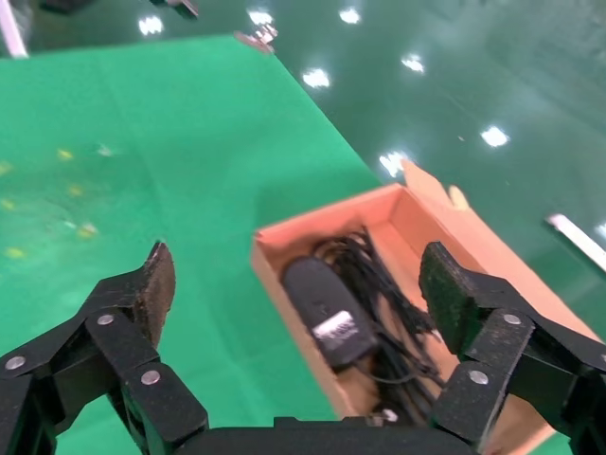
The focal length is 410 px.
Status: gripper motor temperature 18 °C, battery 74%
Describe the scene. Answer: An open orange-brown cardboard box holds a black device with a white label and a bundle of black cables. It sits on a bright green surface with a few blurry yellow spots to the left. Two black gripper fingers reach in from the bottom, and a shiny dark green floor is visible beyond.
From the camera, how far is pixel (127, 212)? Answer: ~422 mm.
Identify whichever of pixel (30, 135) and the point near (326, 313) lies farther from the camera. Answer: Pixel (30, 135).
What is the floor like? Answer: The floor is dark green and glossy, with bright light reflections.
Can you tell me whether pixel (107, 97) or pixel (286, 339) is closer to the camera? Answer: Pixel (286, 339).
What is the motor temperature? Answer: 18 °C
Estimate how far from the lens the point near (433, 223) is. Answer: ~426 mm.
